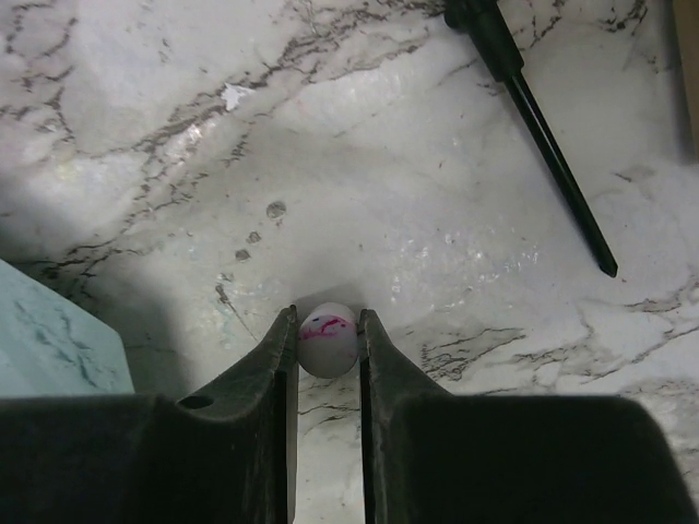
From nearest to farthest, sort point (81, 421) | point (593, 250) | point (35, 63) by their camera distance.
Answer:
point (81, 421)
point (35, 63)
point (593, 250)

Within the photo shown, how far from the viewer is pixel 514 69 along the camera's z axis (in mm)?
126

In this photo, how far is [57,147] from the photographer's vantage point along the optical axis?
13.4cm

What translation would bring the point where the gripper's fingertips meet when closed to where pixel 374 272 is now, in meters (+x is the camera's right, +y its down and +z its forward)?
(0.013, -0.017, 0.002)

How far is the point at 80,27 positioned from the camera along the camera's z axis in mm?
125

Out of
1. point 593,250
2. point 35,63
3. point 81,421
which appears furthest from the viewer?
point 593,250

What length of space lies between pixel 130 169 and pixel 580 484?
0.146m

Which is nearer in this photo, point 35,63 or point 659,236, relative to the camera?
point 35,63

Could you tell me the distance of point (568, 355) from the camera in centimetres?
16.5

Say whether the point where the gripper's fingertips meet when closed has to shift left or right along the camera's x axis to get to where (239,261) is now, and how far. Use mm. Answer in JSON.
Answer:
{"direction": "left", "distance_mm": 33}

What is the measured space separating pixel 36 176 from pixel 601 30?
186 millimetres

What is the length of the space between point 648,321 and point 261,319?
14.7cm

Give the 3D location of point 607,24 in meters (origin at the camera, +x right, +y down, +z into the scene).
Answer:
(0.081, -0.076, 0.134)

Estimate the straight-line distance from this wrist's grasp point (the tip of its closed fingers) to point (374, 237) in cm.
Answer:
3.2

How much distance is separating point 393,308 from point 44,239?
4.75 inches

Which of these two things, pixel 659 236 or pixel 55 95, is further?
pixel 659 236

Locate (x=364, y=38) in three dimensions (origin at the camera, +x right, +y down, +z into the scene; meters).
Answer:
(0.003, -0.070, 0.131)

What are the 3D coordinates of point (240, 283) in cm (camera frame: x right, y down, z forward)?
(-3.9, 0.6, 14.9)

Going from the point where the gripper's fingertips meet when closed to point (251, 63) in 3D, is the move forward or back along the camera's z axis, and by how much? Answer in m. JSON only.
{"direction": "back", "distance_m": 0.018}

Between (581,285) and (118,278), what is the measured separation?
0.166 meters

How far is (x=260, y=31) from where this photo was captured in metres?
0.129

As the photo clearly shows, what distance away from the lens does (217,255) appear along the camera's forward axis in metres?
0.146

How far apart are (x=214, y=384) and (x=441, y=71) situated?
0.113m

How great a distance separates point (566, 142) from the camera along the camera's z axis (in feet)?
0.469

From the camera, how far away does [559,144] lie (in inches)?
5.63

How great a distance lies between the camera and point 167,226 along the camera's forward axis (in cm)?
14.2

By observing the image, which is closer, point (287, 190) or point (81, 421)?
point (81, 421)
